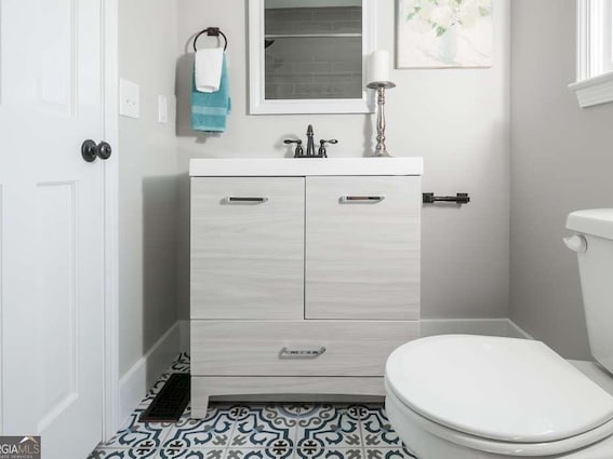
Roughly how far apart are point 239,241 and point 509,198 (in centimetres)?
123

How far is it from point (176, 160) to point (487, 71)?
140 centimetres

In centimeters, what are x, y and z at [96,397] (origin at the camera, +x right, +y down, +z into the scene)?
(-60, 48, 132)

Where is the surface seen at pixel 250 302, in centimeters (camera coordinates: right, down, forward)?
(-18, 23, 146)

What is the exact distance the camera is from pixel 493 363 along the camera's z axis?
35.4 inches

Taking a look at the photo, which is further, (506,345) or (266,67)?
(266,67)

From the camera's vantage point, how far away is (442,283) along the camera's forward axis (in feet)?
6.61

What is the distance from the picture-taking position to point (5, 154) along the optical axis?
0.89 m

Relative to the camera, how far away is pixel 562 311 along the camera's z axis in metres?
1.54

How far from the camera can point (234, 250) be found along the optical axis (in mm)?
1443

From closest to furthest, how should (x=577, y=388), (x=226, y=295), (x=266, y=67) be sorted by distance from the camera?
(x=577, y=388) → (x=226, y=295) → (x=266, y=67)

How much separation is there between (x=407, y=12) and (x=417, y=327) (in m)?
1.31

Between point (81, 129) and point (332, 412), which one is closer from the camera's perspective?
point (81, 129)

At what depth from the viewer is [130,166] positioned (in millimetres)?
1512

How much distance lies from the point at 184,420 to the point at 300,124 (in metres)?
1.24

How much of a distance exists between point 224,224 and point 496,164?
1236 millimetres

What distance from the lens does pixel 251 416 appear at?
1519 millimetres

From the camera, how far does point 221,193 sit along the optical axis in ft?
4.69

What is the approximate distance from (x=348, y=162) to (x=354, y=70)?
70cm

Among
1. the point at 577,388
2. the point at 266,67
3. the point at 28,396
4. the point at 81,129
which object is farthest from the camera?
the point at 266,67

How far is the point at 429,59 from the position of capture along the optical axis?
1.92 m

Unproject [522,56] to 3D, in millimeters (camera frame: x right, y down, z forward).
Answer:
(876, -701, 1822)

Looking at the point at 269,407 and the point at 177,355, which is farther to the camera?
the point at 177,355
